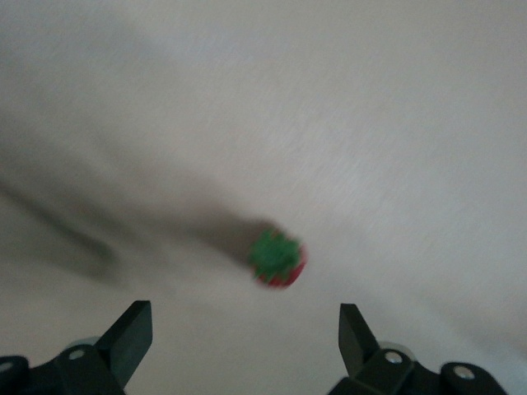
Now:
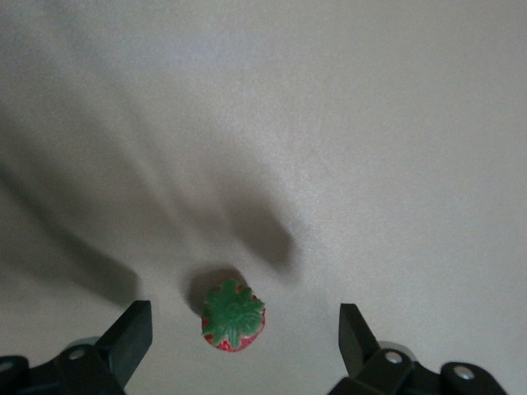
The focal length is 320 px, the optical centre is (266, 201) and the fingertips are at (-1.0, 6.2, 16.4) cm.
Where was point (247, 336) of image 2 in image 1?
[295, 268]
